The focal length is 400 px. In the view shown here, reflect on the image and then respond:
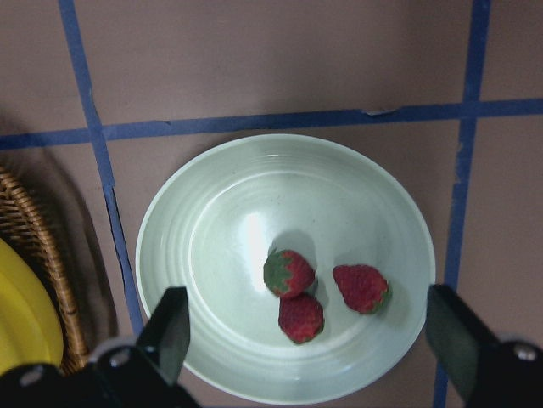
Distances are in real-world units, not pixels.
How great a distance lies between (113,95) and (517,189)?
26.4 centimetres

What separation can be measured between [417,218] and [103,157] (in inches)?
8.14

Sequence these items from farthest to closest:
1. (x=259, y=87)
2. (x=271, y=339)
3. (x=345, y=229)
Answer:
(x=271, y=339)
(x=345, y=229)
(x=259, y=87)

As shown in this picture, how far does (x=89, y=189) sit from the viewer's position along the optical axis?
27.7 cm

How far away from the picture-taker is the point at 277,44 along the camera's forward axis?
233mm

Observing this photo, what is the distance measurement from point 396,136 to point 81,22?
0.203 meters

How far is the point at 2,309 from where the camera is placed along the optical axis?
0.845 ft

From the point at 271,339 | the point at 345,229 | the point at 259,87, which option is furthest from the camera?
the point at 271,339

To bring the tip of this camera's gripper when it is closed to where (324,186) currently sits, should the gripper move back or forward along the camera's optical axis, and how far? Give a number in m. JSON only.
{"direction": "forward", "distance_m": 0.092}

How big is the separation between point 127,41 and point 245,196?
0.118 metres

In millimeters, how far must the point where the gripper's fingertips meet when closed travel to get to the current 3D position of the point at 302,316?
111

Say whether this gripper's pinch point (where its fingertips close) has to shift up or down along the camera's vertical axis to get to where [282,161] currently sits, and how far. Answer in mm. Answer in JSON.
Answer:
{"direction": "up", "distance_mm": 63}

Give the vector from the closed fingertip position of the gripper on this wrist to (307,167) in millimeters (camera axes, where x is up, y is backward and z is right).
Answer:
(60, -85, 7)

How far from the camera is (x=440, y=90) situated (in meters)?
0.234

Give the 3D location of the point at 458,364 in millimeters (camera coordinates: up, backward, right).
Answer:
(-49, -120, 54)

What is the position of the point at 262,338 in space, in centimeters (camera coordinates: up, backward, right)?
(-10.3, -29.9, -1.2)

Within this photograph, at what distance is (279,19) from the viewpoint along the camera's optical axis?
0.228m

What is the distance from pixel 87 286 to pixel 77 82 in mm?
151

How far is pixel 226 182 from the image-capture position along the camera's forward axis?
0.254m

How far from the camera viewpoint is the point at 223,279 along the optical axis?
0.933 ft

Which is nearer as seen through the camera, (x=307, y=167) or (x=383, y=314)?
(x=307, y=167)

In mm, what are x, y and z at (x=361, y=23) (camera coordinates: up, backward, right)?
(101, -225, 47)

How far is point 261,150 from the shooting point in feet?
0.789

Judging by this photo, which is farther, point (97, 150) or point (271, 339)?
point (271, 339)

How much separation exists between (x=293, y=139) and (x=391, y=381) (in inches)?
8.26

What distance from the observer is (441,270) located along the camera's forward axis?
0.275m

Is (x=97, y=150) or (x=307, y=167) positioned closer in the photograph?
(x=307, y=167)
